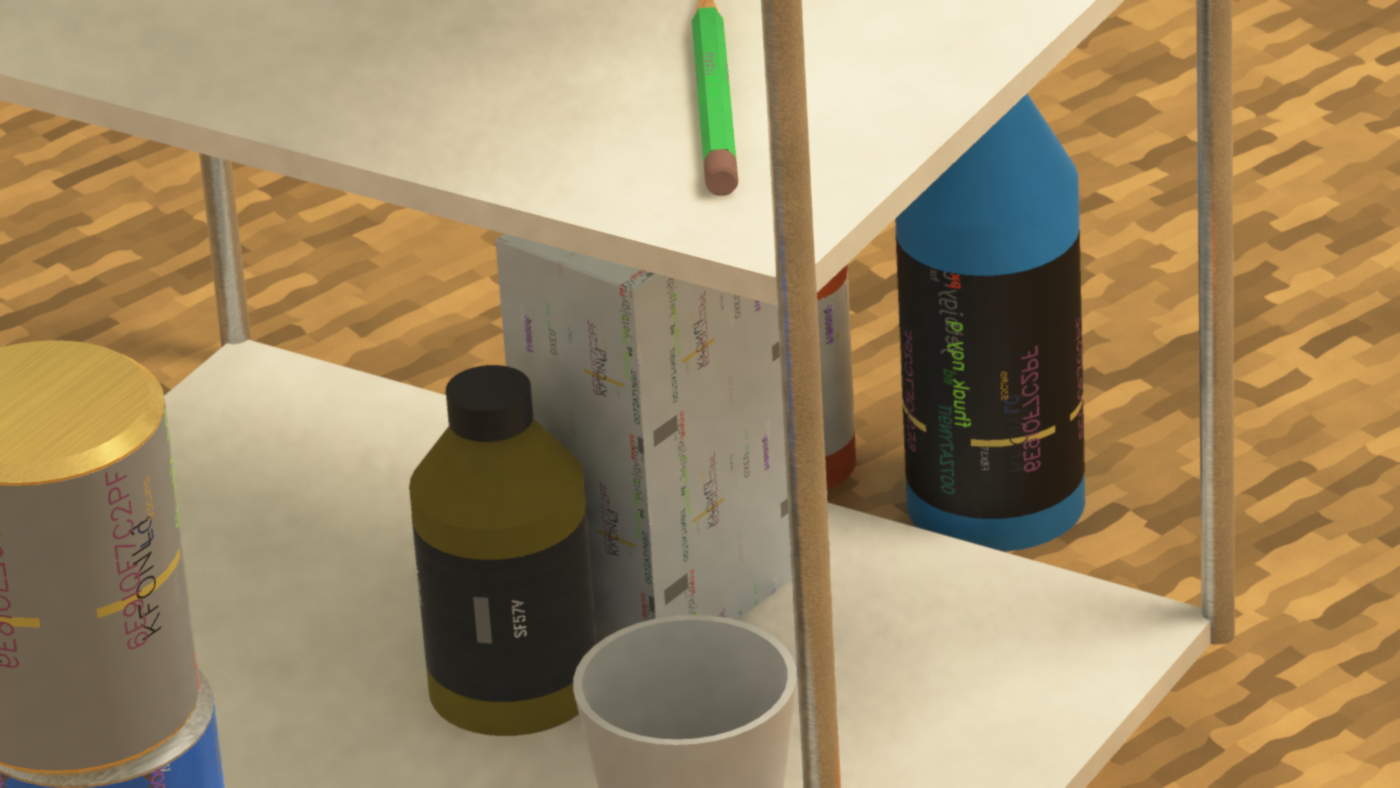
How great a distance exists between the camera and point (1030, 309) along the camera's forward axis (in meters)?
2.111

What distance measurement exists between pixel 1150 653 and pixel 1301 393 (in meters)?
0.198

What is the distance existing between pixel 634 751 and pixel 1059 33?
0.279 m

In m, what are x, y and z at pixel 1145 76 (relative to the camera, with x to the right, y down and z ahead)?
(0.190, -0.135, 2.464)

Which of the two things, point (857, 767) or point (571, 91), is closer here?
point (571, 91)

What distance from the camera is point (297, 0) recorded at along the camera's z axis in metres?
1.916

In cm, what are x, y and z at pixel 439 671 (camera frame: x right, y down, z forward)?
(-9.3, 9.9, 206.5)

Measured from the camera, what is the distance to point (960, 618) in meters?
2.112

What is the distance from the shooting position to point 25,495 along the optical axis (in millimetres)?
1642

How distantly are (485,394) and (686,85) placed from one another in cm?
20.5

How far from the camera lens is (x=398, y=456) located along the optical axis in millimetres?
2224

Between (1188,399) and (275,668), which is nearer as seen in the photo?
(275,668)

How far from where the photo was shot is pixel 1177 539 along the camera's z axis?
2166mm

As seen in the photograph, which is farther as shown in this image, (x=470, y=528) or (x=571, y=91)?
(x=470, y=528)

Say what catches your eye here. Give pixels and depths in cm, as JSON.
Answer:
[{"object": "bottle", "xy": [501, 561], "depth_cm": 202.4}]

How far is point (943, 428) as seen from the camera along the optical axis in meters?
2.143

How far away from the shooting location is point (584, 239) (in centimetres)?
178.4

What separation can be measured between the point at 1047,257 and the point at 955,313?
40 millimetres
